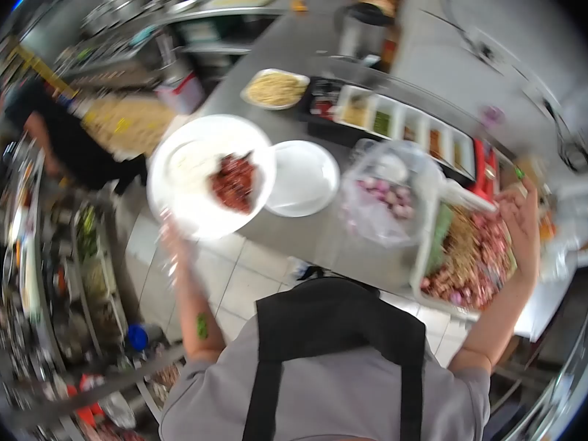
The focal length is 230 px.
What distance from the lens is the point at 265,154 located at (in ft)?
1.417

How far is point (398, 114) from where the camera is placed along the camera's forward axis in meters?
0.475

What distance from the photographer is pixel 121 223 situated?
54.24 inches

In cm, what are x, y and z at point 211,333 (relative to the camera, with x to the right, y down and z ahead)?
(-15.3, 21.1, 36.3)

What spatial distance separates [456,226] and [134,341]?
5.393 ft

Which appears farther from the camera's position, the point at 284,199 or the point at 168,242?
the point at 284,199

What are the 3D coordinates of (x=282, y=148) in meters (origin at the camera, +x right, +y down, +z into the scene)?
(-0.027, -0.171, 0.521)

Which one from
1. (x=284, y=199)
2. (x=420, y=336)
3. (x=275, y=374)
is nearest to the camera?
(x=275, y=374)

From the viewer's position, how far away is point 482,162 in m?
0.420

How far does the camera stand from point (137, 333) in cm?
100.2

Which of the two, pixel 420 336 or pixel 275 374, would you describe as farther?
pixel 420 336

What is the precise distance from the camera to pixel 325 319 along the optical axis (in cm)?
26.4

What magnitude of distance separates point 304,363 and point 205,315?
0.233 meters

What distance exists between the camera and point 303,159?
507 millimetres

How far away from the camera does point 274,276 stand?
1.227 meters

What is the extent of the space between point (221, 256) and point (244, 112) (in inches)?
36.92

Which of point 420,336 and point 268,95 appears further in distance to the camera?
point 268,95

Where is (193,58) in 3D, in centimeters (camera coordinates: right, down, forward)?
(-75.7, -125.7, 127.5)

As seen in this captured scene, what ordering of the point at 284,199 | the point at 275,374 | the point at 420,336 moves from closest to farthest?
the point at 275,374 → the point at 420,336 → the point at 284,199

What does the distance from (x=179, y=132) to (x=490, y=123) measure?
78.8 cm

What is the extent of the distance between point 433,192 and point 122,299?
1775 mm

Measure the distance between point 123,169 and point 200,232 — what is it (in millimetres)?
1745

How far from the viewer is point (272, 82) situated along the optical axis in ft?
1.722
